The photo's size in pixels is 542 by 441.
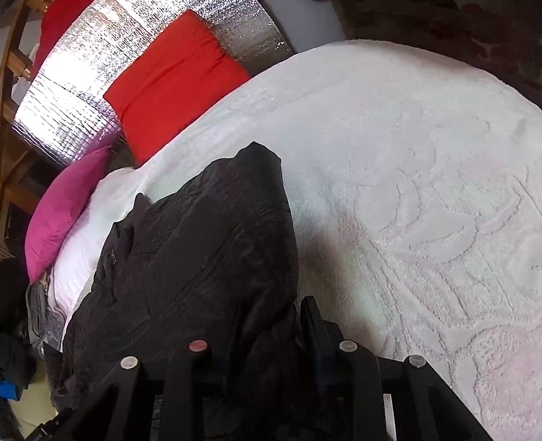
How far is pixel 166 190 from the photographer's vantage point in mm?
340

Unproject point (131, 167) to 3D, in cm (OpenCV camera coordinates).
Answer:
(-44.1, -17.8, 63.5)

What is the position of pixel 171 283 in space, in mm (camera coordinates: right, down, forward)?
(-76, 47, 162)

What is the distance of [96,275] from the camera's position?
0.320m

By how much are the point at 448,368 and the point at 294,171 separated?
0.195 meters

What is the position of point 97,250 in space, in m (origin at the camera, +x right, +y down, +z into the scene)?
(-0.408, 0.062, 0.436)

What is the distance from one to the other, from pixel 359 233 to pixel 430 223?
51mm

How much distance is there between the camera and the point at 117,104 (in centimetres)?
57.9

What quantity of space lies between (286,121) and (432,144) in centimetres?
16.9

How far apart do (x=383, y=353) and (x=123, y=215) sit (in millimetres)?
530

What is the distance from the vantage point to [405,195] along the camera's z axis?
14.6cm

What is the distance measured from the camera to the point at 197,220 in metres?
0.170

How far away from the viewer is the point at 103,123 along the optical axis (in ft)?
2.166

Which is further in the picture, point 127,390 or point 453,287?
point 453,287

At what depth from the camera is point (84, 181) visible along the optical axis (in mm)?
475

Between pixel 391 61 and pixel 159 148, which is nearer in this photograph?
pixel 391 61

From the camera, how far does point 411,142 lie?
6.46 inches

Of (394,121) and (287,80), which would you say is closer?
(394,121)

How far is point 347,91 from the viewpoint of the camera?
0.245 metres

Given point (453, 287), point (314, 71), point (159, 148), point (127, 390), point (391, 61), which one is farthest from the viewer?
point (159, 148)

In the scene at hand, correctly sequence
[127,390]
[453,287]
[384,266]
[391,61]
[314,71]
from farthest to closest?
[314,71] > [391,61] > [384,266] > [453,287] > [127,390]

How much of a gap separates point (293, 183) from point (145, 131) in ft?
1.839

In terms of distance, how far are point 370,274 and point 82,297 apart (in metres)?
0.590
